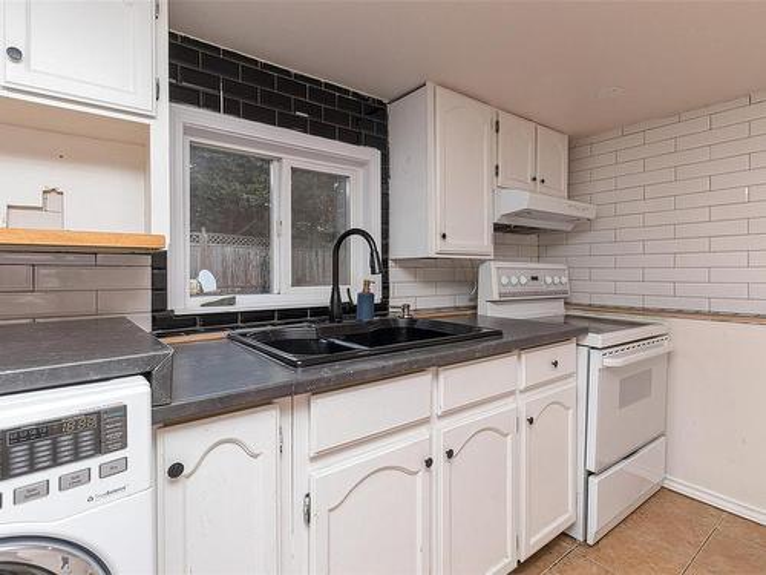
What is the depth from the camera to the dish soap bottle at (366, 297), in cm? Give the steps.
Edge pixels: (366, 278), (365, 321)
True span across the line of sight ≈ 18.2 cm
Apparent span = sqrt((366 - 365)^2 + (321 - 278)^2) = 43 px
Focal length ≈ 420 px
Distance = focal length * true span / apparent span = 420 * 18.2 / 43 = 177.8 cm
